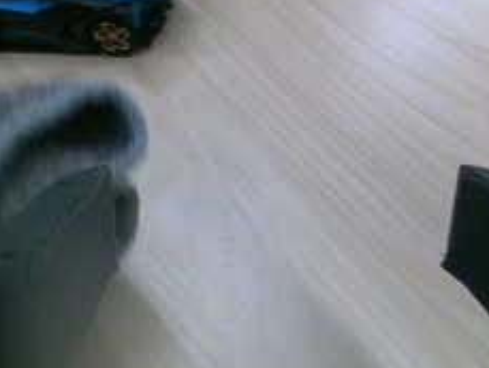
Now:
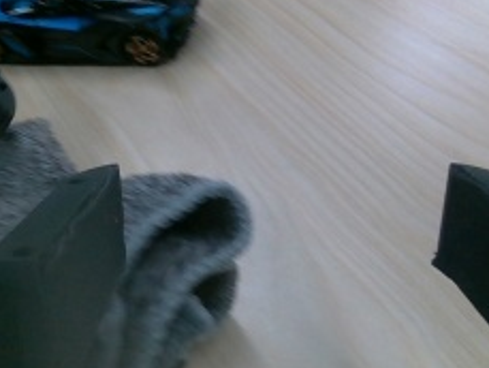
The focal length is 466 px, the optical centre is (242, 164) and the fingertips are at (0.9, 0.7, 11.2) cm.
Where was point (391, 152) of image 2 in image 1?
[390, 163]
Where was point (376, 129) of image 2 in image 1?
[374, 135]
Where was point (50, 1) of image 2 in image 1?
out of view
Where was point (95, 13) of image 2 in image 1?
out of view
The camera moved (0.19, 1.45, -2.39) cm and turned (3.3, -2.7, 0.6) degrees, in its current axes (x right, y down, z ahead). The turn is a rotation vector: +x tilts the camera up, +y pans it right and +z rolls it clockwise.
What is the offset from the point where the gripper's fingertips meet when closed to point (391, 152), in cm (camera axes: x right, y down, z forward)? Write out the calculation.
In image 1: (390, 163)
Lens distortion: small
Without the rotation = (390, 163) rotated by (-3.3, 2.7, -0.6) degrees = (415, 188)
Disparity in y = 188 - 152 = 36 px
Pixels from centre = 188 - 164 = 24 px
Depth = (focal length · move down - pixels from centre · move ahead) / disparity = (466 · 1.45 - 24 · (-2.39)) / 36 = (675.7 - (-57.36)) / 36 = 733.06 / 36 = 20.4 cm
Right of the camera = (x - centre x) · depth / focal length = (391 - 242) · 20.4 / 466 = 6.5 cm
Down from the camera = (y - centre y) · depth / focal length = (152 - 164) · 20.4 / 466 = -0.5 cm
Offset = (right, down, depth) - fingertips = (6.5, -0.5, 20.4) - (0.9, 0.7, 11.2) = (5.6, -1.2, 9.2) cm
Between the fingers? no
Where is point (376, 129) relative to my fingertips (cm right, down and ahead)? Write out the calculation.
In image 1: (374, 135)
Lens distortion: small
Without the rotation = (374, 135) rotated by (-3.3, 2.7, -0.6) degrees = (398, 160)
Disparity in y = 160 - 129 = 31 px
Pixels from centre = 160 - 164 = -4 px
Depth = (focal length · move down - pixels from centre · move ahead) / disparity = (466 · 1.45 - (-4) · (-2.39)) / 31 = (675.7 - 9.56) / 31 = 666.14 / 31 = 21.5 cm
Right of the camera = (x - centre x) · depth / focal length = (376 - 242) · 21.5 / 466 = 6.2 cm
Down from the camera = (y - centre y) · depth / focal length = (129 - 164) · 21.5 / 466 = -1.6 cm
Offset = (right, down, depth) - fingertips = (6.2, -1.6, 21.5) - (0.9, 0.7, 11.2) = (5.3, -2.3, 10.3) cm
Between the fingers? no
